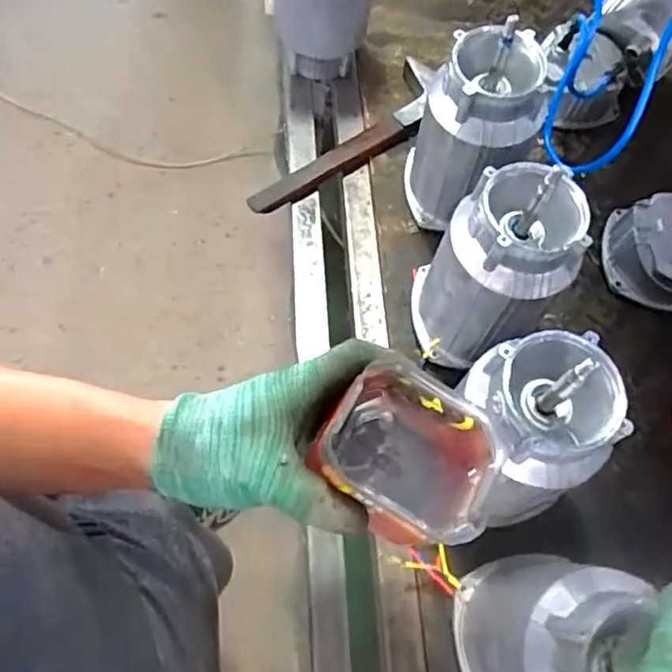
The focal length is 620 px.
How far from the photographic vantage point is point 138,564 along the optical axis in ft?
1.517

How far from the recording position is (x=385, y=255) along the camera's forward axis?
2.404 ft

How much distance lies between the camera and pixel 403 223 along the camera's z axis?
744 millimetres

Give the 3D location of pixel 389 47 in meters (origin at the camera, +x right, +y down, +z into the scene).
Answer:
(0.076, -0.416, 0.859)

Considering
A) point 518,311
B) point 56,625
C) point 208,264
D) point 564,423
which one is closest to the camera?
point 56,625

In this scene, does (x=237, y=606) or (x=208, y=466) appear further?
(x=237, y=606)

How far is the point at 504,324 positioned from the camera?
566mm

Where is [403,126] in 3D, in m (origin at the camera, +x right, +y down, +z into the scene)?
(0.086, -0.269, 0.772)

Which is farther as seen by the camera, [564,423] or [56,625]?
[564,423]

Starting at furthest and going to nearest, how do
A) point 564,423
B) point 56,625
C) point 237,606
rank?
point 237,606, point 564,423, point 56,625

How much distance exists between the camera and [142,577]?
17.78 inches

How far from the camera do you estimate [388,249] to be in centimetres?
73.6

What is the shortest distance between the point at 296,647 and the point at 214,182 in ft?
3.874

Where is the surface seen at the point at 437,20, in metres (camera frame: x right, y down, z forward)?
(0.156, -0.486, 0.911)

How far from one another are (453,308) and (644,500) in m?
0.285

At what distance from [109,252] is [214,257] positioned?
29.3 cm

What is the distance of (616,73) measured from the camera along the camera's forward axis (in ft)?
2.497

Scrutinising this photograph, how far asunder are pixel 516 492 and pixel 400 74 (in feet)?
1.961

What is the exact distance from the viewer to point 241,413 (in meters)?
0.356

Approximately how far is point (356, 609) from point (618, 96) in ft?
3.408

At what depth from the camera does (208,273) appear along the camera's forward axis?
1.636m

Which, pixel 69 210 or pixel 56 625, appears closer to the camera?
pixel 56 625
